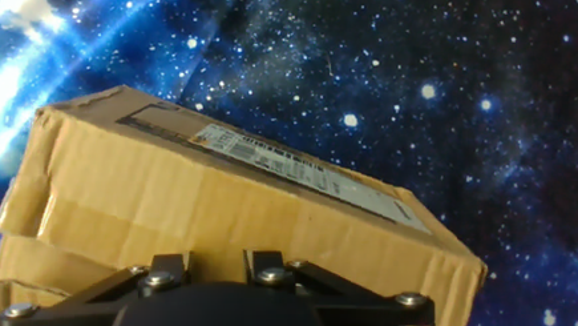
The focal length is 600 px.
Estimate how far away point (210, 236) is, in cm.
26.8
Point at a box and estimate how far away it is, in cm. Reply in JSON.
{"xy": [148, 181], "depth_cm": 26.8}
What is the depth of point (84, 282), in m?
0.268
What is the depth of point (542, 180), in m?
0.389
